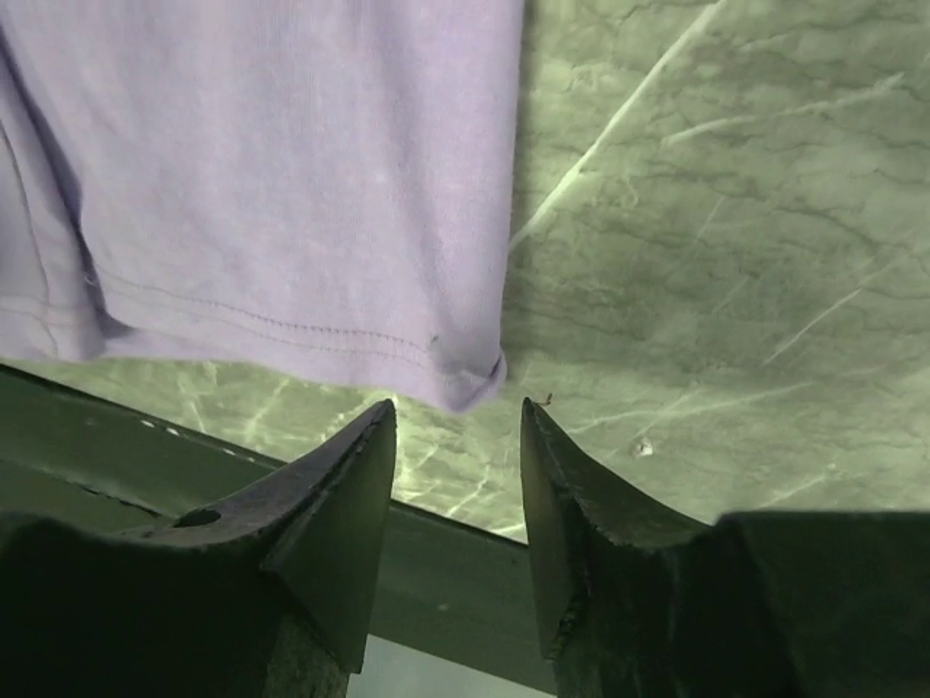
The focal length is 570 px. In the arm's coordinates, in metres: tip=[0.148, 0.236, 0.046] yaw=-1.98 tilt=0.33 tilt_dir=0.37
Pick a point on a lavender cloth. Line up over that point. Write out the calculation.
Lavender cloth: pixel (279, 173)
Spot straight below the gripper: (481, 354)
Error right in the picture ≈ -0.057 m
Error up in the picture ≈ 0.049 m
Picture right, in the arm's axes = (cos(yaw), sin(yaw)) = (cos(-1.98), sin(-1.98)) = (-0.398, -0.917)
Picture up, in the arm's axes = (-sin(yaw), cos(yaw)) = (0.917, -0.398)
Move = error right × picture right + error up × picture up = -0.057 × (-0.398, -0.917) + 0.049 × (0.917, -0.398) = (0.068, 0.033) m
Goal = tip + move = (0.148, 0.236) + (0.068, 0.033) = (0.216, 0.269) m
Length of the move = √(0.068² + 0.033²) = 0.076 m
Lined up before moving (within 0.02 m)? 0.076 ≥ 0.02, so no
